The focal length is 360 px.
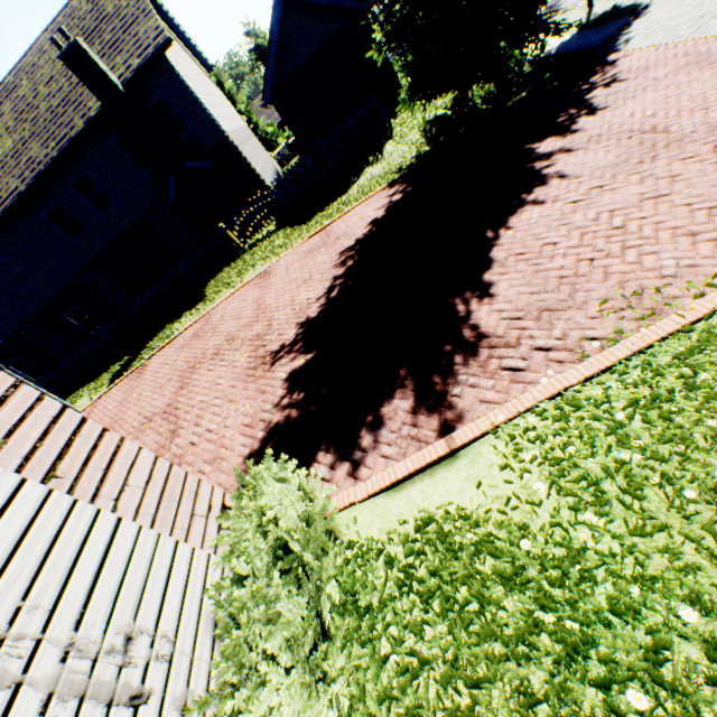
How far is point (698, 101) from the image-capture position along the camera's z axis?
6.19m

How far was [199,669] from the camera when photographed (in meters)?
2.53

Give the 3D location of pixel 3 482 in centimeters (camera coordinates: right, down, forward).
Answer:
(-218, 76, 220)

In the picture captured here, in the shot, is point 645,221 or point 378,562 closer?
point 378,562

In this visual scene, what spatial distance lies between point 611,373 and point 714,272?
5.31ft

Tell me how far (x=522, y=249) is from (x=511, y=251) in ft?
0.55

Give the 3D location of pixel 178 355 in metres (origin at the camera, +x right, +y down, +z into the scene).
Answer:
(-5.66, -0.09, 11.28)

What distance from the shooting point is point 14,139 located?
1653 centimetres

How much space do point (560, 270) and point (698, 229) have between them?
4.77 ft

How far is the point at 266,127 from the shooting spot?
37.2m

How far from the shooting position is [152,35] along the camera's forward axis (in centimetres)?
1412

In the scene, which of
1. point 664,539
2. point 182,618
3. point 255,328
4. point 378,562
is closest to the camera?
point 664,539

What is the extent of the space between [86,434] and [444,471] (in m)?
3.49

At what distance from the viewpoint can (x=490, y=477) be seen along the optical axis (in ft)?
11.1

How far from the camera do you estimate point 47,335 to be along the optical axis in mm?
19750

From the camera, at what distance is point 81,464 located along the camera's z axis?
125 inches

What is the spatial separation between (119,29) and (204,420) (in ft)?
59.4

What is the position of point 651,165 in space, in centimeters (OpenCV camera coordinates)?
(454, -300, 556)

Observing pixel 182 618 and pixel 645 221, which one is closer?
pixel 182 618

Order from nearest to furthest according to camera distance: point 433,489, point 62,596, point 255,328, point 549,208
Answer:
1. point 62,596
2. point 433,489
3. point 549,208
4. point 255,328

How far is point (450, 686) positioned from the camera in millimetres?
2078

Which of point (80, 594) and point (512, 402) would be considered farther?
point (512, 402)

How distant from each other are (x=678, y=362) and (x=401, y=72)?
2874cm
